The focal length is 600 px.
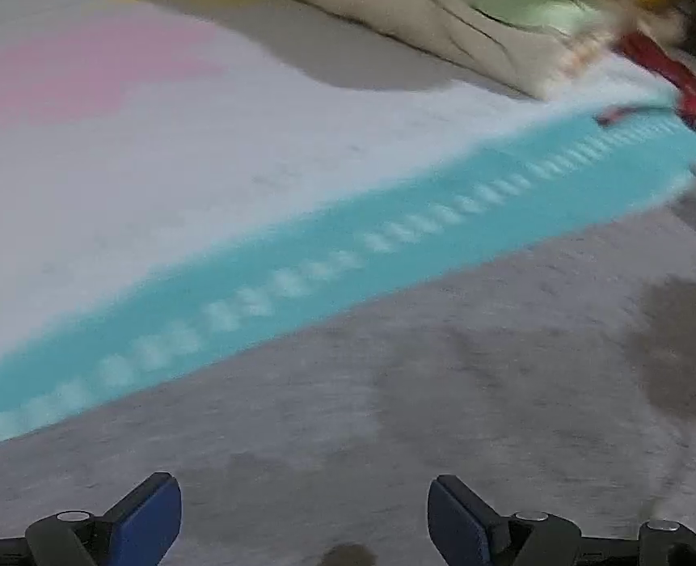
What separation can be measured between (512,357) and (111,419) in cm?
16.0

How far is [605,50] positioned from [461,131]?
272 mm

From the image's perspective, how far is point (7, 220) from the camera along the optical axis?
28.8 cm

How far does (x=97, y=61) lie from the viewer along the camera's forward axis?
45.0 cm

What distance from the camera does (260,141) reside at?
1.173 feet

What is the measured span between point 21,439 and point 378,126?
0.286m

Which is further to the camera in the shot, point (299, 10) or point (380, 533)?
point (299, 10)

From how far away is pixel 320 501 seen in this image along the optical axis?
0.606ft

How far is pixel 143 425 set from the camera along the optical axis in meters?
0.199

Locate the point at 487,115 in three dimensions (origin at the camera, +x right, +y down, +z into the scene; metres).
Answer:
(0.100, -0.122, 0.417)

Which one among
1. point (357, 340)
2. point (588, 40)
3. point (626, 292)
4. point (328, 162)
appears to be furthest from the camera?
point (588, 40)

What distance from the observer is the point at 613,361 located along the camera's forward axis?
0.248 metres

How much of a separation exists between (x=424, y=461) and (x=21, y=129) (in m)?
0.341

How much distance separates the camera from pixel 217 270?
0.269 m

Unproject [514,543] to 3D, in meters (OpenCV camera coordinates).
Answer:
(0.030, 0.045, 0.098)

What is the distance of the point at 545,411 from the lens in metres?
0.224

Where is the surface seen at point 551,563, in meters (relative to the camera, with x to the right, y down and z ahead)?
(0.032, 0.042, 0.082)

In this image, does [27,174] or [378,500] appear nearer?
[378,500]

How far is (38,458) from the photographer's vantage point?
0.182 meters

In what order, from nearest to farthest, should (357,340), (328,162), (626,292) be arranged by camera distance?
(357,340) → (626,292) → (328,162)

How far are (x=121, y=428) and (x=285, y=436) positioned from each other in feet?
0.191

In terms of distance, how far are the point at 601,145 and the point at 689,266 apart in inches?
5.17

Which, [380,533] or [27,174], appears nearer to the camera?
[380,533]
